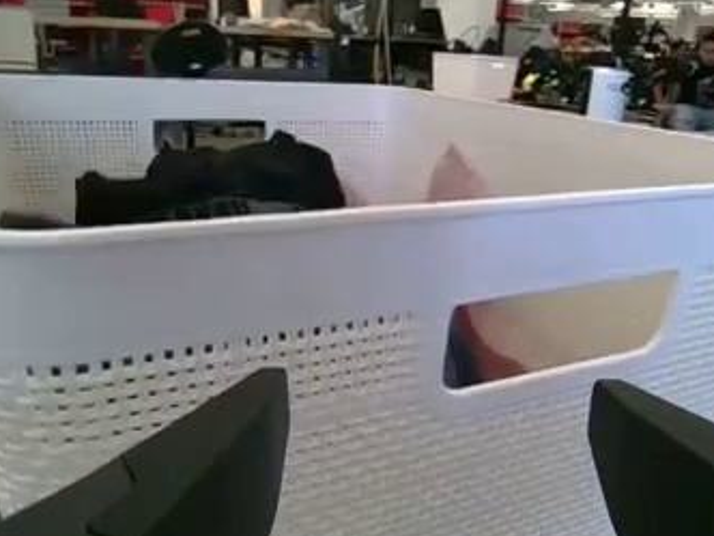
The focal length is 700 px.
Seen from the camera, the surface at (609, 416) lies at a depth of 10 centimeters.
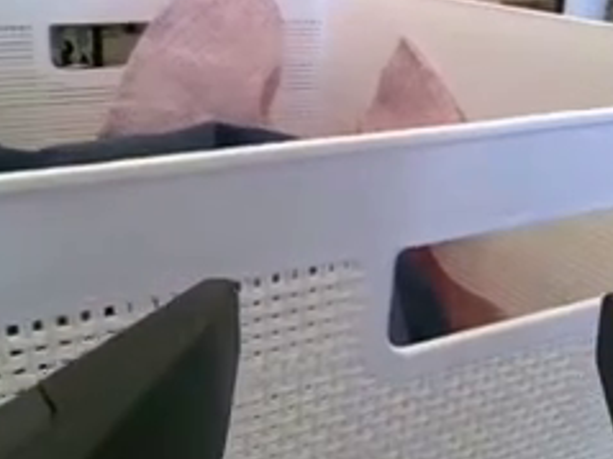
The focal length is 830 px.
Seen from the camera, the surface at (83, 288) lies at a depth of 14 centimeters.
